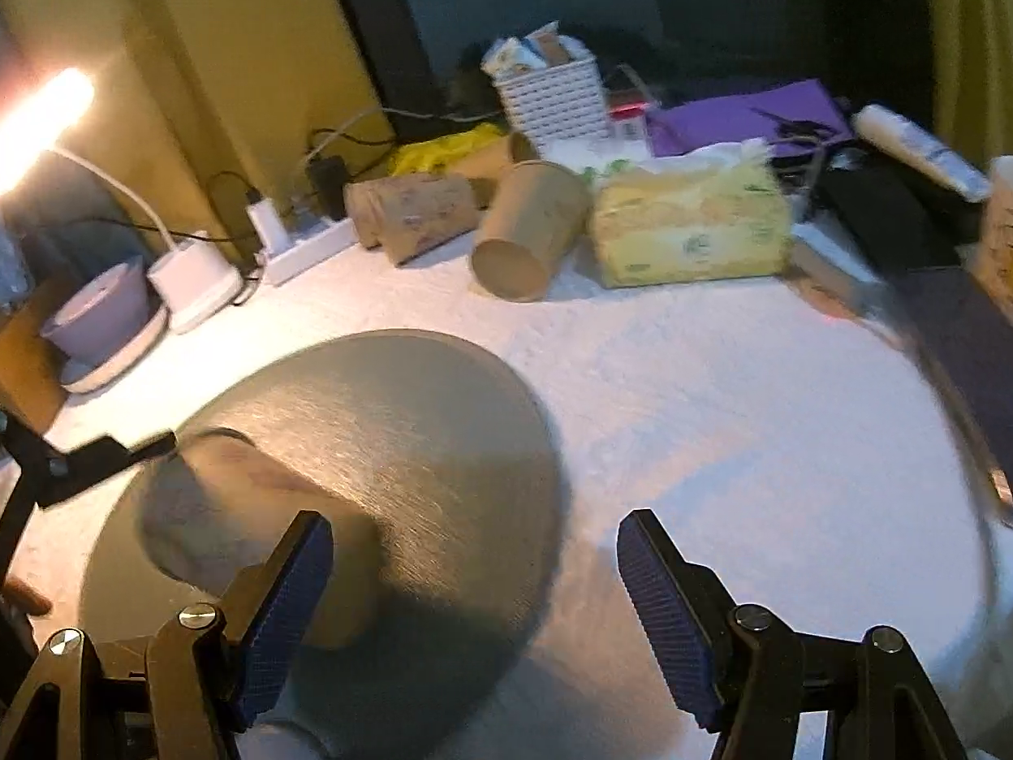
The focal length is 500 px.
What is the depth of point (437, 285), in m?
0.381
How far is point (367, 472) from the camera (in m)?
0.248
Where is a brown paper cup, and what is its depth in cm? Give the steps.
Location: (542, 202)
Edges: (487, 212), (569, 248)
Apparent span = √((569 − 487)² + (248 − 212)²) = 90 px
Physical span ≈ 5.7 cm
Distance from the camera = focal length × physical span ÷ apparent span = 500 × 5.7 ÷ 90 = 31.7 cm
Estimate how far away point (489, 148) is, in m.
0.427
